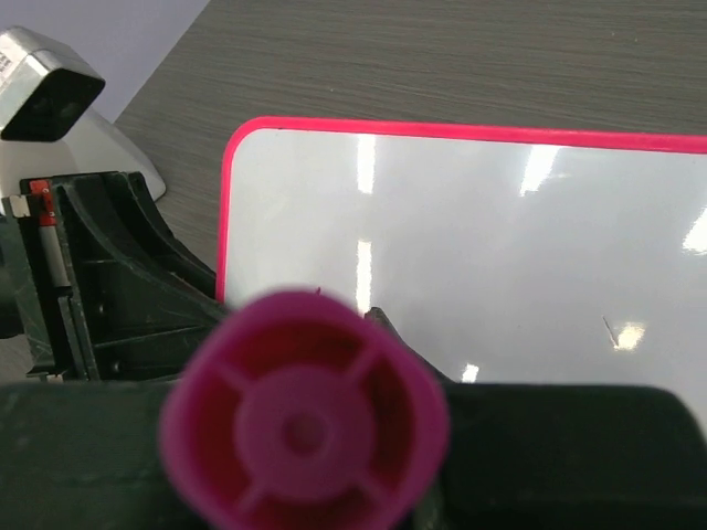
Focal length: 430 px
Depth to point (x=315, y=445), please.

Point (x=315, y=445) lies at roughly 4.4 centimeters from the camera.

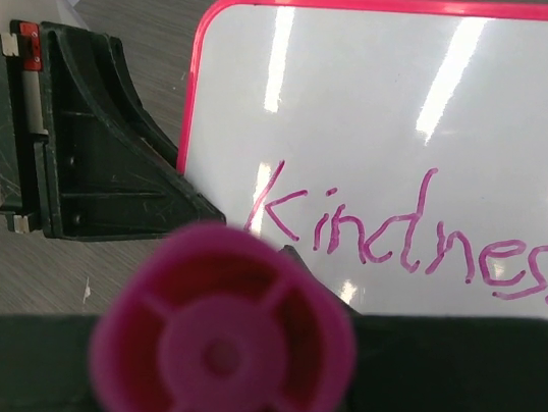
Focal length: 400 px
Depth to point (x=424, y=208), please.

Point (x=424, y=208) lies at roughly 17.3 centimeters from the camera.

